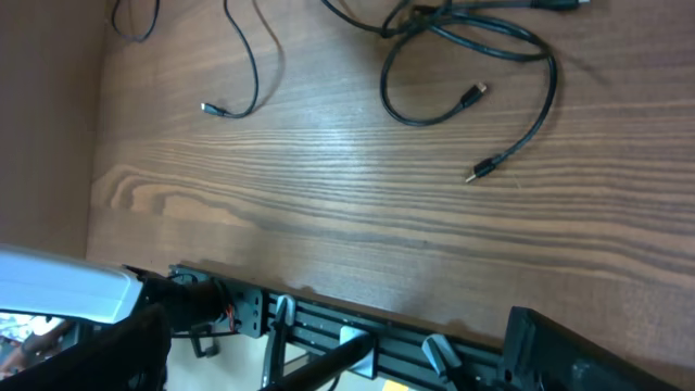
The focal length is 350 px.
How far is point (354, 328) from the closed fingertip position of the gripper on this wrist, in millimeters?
328

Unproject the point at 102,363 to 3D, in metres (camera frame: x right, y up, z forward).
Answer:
(-0.047, -0.033, 0.068)

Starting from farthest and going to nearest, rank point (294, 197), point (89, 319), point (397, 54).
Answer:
1. point (294, 197)
2. point (397, 54)
3. point (89, 319)

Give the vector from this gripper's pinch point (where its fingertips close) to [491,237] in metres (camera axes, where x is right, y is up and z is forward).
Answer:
(0.147, -0.007, 0.254)

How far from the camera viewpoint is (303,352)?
46.6cm

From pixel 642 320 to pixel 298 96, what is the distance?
1.468ft

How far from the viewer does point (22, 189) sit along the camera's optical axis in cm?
75.3

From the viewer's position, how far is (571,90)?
1.043 ft

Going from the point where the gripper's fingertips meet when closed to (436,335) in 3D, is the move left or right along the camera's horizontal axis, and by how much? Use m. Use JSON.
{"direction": "right", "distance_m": 0.092}

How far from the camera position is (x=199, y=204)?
2.007ft

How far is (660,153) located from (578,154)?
5.6 cm

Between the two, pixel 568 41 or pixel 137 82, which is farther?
pixel 137 82

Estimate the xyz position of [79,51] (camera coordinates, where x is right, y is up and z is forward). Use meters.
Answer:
(-0.627, 0.340, 0.826)

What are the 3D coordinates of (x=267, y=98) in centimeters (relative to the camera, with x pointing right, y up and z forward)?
(-11.5, 14.6, 53.3)

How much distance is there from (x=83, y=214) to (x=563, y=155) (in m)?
0.987

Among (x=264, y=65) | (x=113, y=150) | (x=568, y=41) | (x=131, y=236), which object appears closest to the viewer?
(x=568, y=41)

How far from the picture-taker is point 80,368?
0.062m

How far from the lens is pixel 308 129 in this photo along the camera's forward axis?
19.08 inches

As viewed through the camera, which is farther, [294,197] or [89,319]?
[294,197]

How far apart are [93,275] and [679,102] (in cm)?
54.6

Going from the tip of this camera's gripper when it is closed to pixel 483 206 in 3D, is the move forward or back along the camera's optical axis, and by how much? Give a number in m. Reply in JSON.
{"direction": "forward", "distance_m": 0.260}

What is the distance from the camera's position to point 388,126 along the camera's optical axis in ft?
1.372

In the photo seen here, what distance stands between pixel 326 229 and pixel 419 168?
14.6 cm

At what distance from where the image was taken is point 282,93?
516 mm

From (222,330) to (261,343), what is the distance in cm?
6.0

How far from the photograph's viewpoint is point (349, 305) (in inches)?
17.09

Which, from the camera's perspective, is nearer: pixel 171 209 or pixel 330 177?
pixel 330 177
